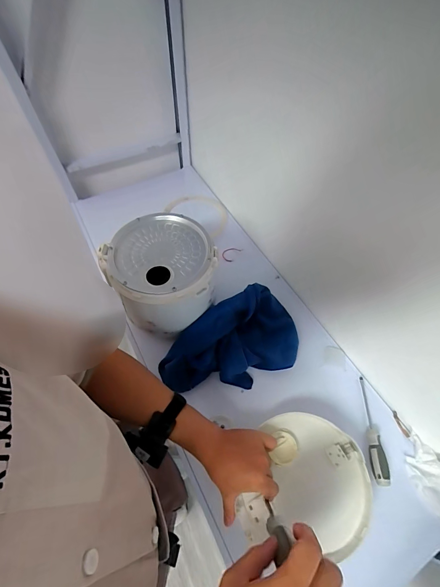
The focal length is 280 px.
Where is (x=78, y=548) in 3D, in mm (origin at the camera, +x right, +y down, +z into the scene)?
(-109, 198, 219)

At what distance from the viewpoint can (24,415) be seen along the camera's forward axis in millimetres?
219

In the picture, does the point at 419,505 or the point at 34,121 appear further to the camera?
the point at 34,121

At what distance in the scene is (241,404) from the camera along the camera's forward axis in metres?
0.570

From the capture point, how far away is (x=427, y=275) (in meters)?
0.531

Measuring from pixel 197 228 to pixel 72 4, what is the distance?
1.137ft

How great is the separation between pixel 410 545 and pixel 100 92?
103.9 cm

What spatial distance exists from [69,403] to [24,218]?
0.923m

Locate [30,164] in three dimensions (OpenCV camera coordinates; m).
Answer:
(-0.547, -0.373, 0.819)

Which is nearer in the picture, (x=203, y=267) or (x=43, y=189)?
(x=203, y=267)

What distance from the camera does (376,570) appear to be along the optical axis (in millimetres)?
439

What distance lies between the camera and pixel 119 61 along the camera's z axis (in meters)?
0.493

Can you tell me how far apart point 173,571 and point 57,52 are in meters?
1.670

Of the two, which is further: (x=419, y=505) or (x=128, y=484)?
(x=419, y=505)

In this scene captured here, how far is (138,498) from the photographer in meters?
0.310

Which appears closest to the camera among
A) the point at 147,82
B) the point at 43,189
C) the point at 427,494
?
the point at 427,494

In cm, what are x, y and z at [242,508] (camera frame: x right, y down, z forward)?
(3.7, 35.0, 46.2)

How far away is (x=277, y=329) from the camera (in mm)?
614

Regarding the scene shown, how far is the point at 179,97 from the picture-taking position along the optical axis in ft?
2.348

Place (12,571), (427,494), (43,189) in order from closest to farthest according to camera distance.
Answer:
1. (12,571)
2. (427,494)
3. (43,189)

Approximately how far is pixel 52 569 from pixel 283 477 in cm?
38.1

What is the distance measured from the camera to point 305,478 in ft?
1.554

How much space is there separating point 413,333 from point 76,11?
762mm
